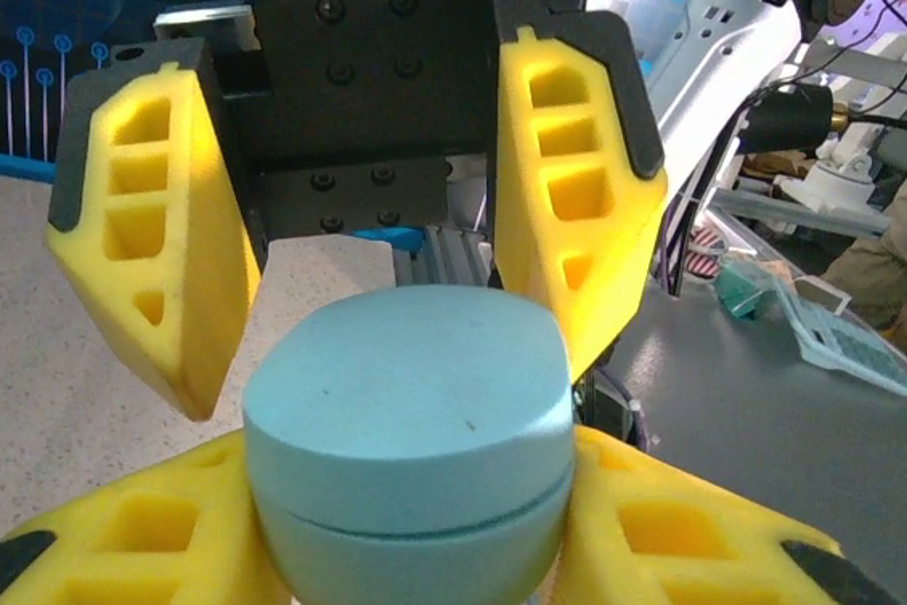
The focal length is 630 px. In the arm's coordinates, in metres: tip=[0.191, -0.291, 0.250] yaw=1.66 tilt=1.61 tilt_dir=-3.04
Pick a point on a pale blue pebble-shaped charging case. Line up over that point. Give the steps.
Pale blue pebble-shaped charging case: at (405, 403)
Where the gripper would land: (412, 470)
Error right in the picture: about -0.007 m
Error up in the picture: about -0.018 m, after correcting for the viewing angle (in raw pixels, the point is above the landing spot)
Picture right, in the arm's axes = (cos(yaw), sin(yaw)) = (cos(1.66), sin(1.66)) = (-0.089, 0.996)
Picture up, in the arm's axes = (-sin(yaw), cos(yaw)) = (-0.996, -0.089)
Move = error right * picture right + error up * picture up = -0.007 * (-0.089, 0.996) + (-0.018) * (-0.996, -0.089) = (0.019, -0.005) m
New position = tip + move = (0.191, -0.291) + (0.019, -0.005) = (0.210, -0.296) m
Length of the move = sqrt(0.019^2 + (-0.005)^2) = 0.01965 m
Lined up before the move (within 0.02 m)? 0.01965 < 0.02, so yes
